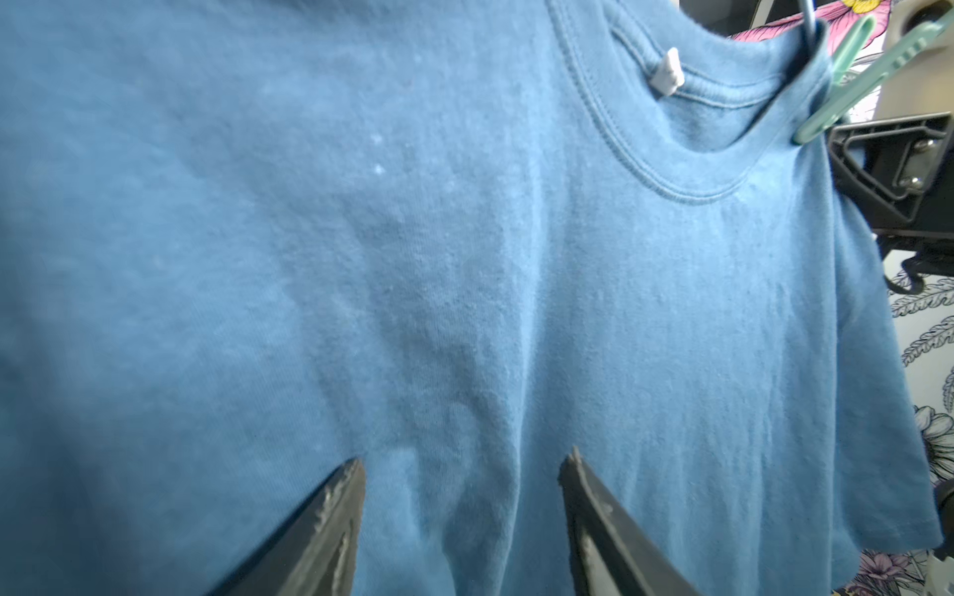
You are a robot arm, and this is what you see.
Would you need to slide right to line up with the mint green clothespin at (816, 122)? Yep
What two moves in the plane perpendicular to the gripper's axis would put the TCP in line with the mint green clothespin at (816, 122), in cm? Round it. Right 20 cm / up 8 cm
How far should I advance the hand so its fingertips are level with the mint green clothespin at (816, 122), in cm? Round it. 14 cm
